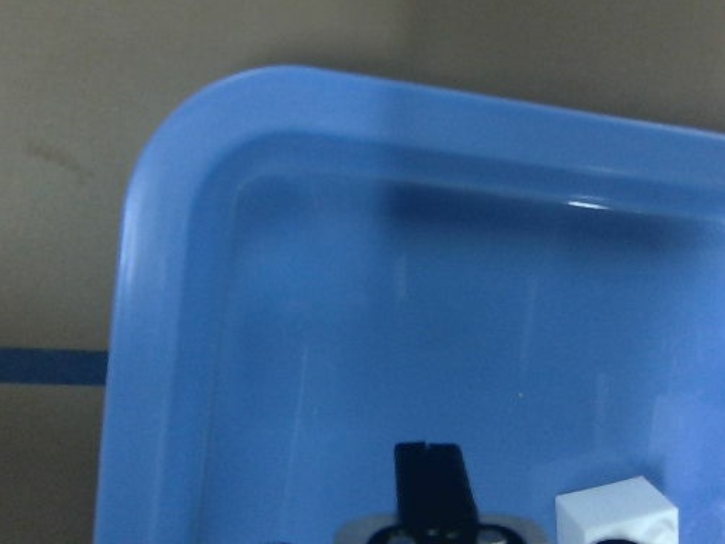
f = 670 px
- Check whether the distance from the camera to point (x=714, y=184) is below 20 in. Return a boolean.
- True
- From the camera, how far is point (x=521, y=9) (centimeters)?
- Approx. 19.0 cm.
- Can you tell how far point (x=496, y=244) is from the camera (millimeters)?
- Approx. 203 mm.
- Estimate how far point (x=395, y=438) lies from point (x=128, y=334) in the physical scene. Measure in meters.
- Approx. 0.090 m.
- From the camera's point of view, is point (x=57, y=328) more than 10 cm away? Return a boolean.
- True
